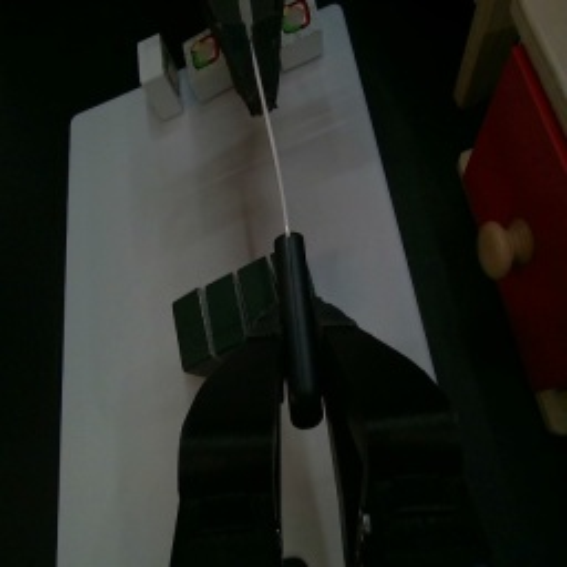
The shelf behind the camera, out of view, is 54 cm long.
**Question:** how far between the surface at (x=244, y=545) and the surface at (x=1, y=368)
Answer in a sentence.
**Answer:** Between the surface at (x=244, y=545) and the surface at (x=1, y=368), the distance is 318 millimetres.

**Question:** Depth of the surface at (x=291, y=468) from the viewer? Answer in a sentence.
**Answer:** Measured from the camera, the surface at (x=291, y=468) is 217 millimetres away.

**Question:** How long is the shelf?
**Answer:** The shelf is 54 cm long.

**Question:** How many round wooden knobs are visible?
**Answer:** Just one

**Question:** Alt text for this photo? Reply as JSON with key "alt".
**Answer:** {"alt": "Dim view of a black gripper holding a thin tool by its dark handle above a white board, with a dark green segmented block beside it"}

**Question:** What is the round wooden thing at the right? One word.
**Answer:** Knob

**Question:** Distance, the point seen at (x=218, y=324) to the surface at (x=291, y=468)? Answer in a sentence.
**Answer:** The vector from the point seen at (x=218, y=324) to the surface at (x=291, y=468) has a length of 82 millimetres.

